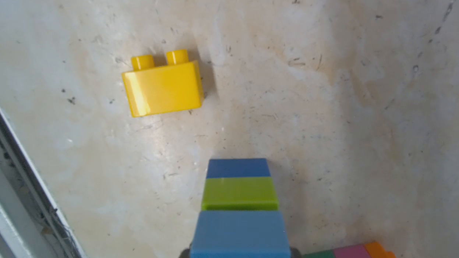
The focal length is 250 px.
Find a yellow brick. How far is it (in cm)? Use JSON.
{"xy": [163, 87], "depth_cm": 10.8}
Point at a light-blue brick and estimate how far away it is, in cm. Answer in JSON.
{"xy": [240, 234], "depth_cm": 8.1}
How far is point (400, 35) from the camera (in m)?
0.12
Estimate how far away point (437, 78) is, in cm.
12.5
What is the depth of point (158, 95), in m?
0.11
